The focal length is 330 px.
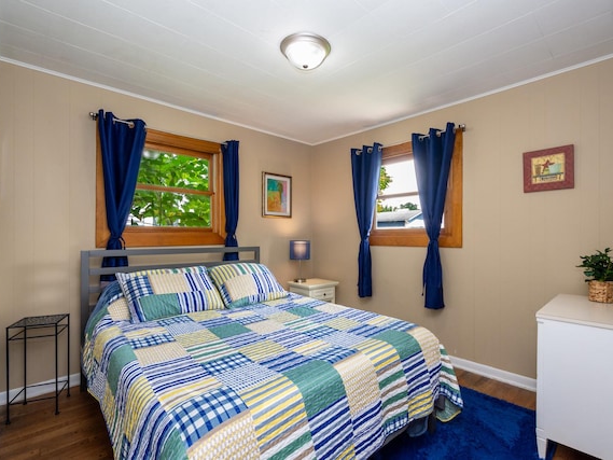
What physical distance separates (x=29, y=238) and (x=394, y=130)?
133 inches

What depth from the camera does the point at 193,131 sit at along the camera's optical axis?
334cm

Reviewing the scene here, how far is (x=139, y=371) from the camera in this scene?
57.6 inches

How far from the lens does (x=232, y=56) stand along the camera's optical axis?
7.51 feet

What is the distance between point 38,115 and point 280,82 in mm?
1852

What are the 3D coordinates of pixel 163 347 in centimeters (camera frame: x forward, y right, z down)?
(176, -76, 62)

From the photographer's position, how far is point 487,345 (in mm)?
2778

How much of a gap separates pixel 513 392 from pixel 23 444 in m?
3.30

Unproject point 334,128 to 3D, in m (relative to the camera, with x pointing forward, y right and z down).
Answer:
(3.80, 0.33, -1.18)

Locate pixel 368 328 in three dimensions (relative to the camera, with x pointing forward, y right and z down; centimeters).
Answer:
(203, 40, 62)

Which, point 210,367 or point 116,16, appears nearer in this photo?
point 210,367

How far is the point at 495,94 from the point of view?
8.96ft

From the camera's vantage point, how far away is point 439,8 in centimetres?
175

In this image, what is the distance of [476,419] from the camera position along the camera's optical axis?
2117 millimetres

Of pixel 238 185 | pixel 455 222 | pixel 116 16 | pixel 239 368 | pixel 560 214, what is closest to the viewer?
pixel 239 368

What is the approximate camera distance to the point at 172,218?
3.29 meters

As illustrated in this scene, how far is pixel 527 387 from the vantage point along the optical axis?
8.28ft

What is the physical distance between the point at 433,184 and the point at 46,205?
3.22m

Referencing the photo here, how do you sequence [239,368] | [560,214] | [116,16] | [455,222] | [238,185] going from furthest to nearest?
[238,185]
[455,222]
[560,214]
[116,16]
[239,368]

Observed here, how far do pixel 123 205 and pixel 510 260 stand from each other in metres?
3.28

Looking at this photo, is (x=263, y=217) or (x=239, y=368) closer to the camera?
(x=239, y=368)

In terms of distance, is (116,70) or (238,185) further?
(238,185)

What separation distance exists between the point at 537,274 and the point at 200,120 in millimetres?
3378
